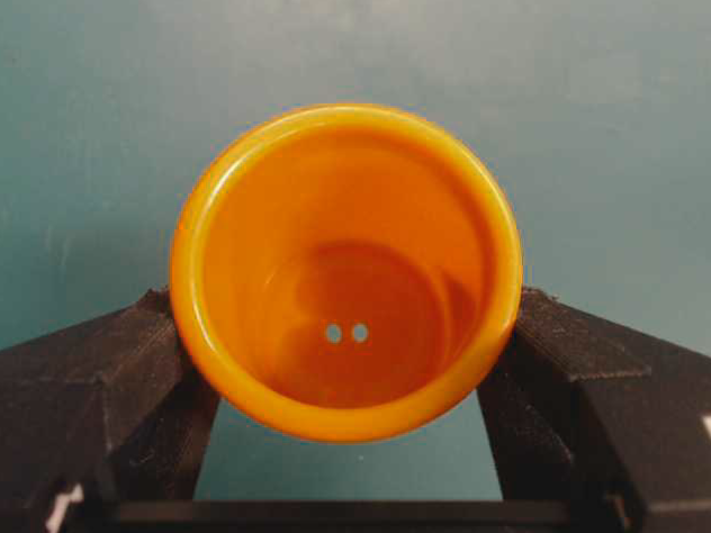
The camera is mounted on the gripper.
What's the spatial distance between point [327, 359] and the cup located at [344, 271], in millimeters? 19 millimeters
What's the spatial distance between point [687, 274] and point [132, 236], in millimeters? 169 millimeters
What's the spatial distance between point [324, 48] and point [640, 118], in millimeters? 105 millimeters
